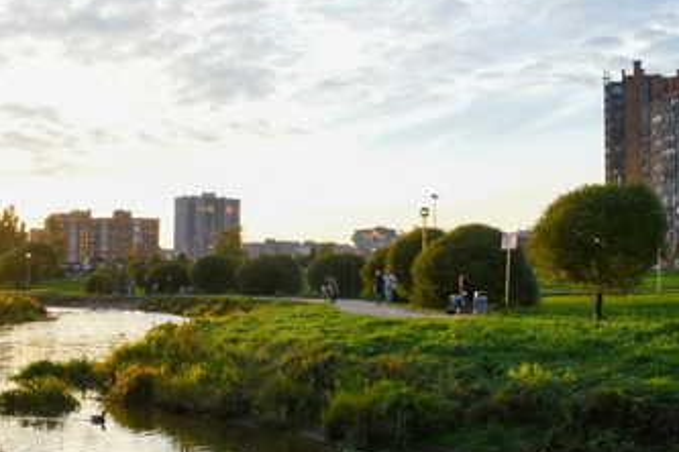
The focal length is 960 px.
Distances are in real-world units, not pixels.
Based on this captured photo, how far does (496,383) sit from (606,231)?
12136 mm

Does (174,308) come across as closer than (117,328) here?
No

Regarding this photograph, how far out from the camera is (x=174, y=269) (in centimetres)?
7892

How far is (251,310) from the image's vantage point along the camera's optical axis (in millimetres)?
43872

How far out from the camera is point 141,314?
201 ft

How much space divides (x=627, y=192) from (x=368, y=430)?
15300mm

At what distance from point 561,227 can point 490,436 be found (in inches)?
545

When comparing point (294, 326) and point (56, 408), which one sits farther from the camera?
point (294, 326)

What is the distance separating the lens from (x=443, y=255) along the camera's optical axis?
33.6 meters

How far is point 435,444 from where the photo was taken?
1501 cm

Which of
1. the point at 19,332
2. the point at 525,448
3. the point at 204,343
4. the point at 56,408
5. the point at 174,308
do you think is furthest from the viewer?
the point at 174,308

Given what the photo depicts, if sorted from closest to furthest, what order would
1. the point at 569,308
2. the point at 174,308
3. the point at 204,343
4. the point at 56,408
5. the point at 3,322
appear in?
the point at 56,408 → the point at 204,343 → the point at 569,308 → the point at 3,322 → the point at 174,308

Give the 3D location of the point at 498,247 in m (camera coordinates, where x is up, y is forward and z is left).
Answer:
(-0.76, 33.72, -5.62)

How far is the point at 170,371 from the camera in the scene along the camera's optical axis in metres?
22.4

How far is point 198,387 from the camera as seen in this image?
2024 cm

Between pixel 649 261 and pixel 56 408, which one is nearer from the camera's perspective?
pixel 56 408

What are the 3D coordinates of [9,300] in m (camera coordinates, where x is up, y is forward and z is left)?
(-4.52, 58.78, 20.06)

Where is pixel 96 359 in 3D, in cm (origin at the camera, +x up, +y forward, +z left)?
(-385, 2788, 699)

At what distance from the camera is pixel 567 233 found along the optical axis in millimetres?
27237

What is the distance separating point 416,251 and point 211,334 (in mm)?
14486

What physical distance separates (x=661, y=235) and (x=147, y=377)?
15.4 m

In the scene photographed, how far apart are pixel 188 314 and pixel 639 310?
25.3m

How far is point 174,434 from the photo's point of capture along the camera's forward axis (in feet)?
56.4
